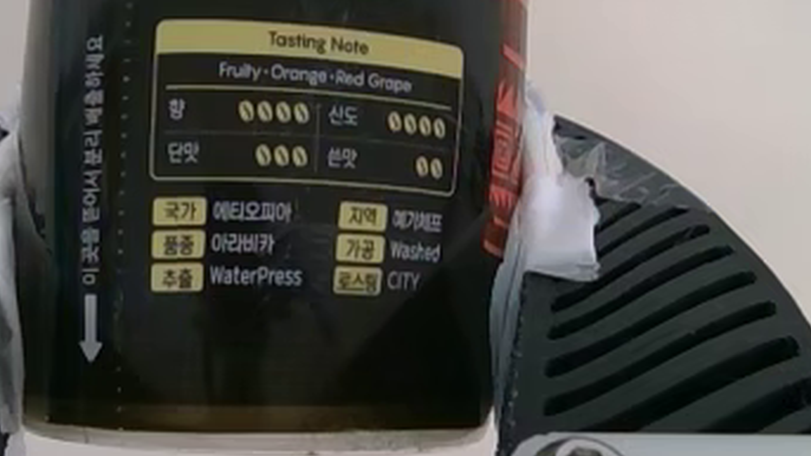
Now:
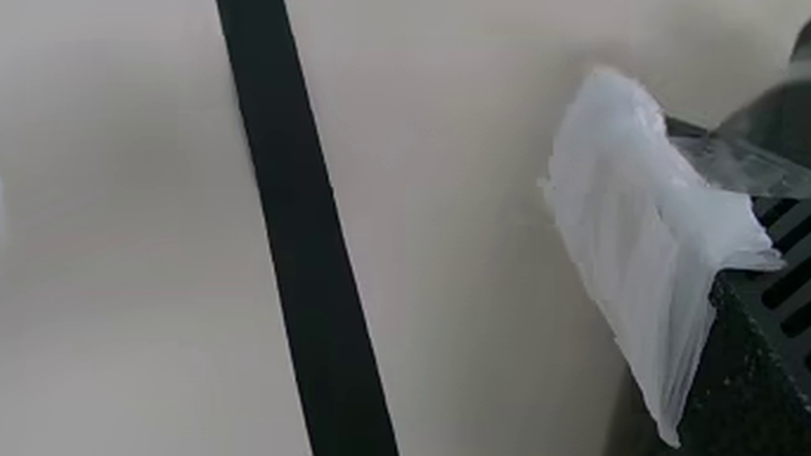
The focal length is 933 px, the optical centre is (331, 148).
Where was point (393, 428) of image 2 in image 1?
out of view
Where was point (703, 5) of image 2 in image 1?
out of view
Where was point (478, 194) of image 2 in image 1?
out of view
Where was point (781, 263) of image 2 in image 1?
on the gripper
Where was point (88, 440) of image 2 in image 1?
hidden
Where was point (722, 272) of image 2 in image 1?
on the gripper
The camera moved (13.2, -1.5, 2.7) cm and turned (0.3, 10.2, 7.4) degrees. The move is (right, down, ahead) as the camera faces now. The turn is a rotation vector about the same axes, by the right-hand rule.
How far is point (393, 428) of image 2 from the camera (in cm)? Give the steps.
Same point in image 1: out of view, so can't triangulate
Depth by eye ≈ 21.9 cm
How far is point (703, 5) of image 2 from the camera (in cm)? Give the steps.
Same point in image 1: out of view, so can't triangulate
Depth by eye ≈ 29.7 cm
